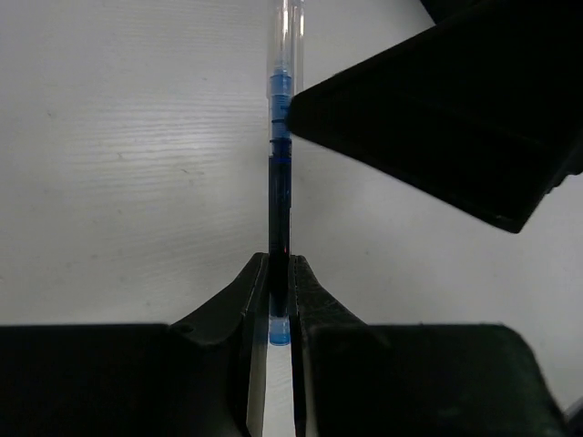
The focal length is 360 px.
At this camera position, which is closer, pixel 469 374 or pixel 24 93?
pixel 469 374

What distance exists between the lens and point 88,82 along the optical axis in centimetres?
21.0

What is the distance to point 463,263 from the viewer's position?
1.145 ft

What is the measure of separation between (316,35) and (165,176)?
0.572ft

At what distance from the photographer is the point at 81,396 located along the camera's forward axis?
0.03 meters

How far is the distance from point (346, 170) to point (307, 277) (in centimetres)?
19.3

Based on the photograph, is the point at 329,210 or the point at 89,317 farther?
the point at 329,210

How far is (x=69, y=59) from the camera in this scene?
0.679 ft

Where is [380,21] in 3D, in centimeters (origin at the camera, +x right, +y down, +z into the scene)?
(8.0, -18.9, 32.9)

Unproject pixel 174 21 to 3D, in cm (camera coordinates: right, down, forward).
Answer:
(-8.1, -13.7, 23.8)

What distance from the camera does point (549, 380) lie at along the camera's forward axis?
0.40 m

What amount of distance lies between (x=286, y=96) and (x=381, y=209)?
185mm

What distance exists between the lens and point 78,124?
206 mm

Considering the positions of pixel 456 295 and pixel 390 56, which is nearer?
pixel 390 56

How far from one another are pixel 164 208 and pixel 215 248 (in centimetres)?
4.2

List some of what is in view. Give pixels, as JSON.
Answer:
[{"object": "thin blue-and-clear pen", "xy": [280, 182]}]

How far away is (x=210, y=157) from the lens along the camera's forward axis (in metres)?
0.24

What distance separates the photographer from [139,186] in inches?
8.58
